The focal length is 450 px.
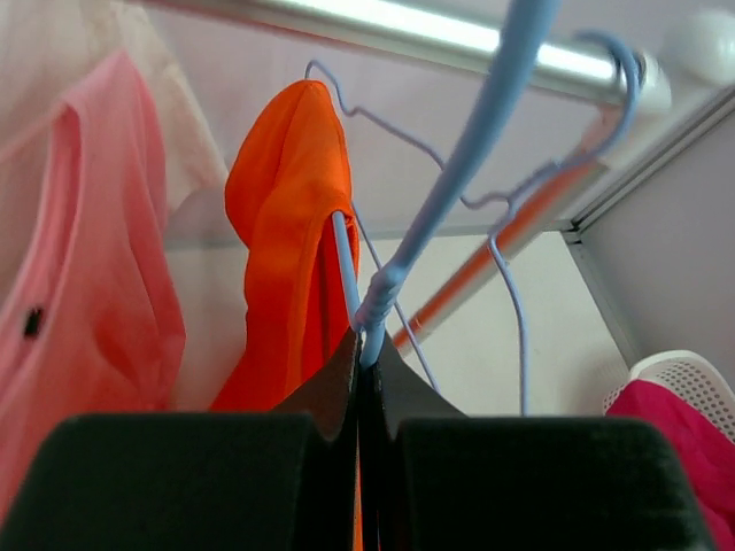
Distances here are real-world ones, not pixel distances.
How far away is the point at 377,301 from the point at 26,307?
22.5 cm

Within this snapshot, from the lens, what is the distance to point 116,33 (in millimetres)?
336

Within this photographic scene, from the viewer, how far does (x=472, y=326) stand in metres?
0.731

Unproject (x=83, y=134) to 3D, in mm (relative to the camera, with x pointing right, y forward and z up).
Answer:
(-168, 259, 84)

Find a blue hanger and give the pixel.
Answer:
(459,172)

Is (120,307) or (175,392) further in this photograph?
(175,392)

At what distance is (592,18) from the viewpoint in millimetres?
483

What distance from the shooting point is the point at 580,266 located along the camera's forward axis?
0.908 m

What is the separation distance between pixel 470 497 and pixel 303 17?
13.1cm

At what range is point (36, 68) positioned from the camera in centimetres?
29.0

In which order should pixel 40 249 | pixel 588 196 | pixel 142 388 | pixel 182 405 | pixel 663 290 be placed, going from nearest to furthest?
pixel 40 249 → pixel 142 388 → pixel 182 405 → pixel 663 290 → pixel 588 196

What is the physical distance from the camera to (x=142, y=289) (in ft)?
1.386

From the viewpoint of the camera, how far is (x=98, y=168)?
11.28 inches

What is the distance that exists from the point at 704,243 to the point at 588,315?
8.65 inches

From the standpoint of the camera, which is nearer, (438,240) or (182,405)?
(182,405)

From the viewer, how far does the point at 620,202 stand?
0.887 m

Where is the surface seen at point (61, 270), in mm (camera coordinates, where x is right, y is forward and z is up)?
(-182, 260, 5)

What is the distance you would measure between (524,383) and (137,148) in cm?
59.9
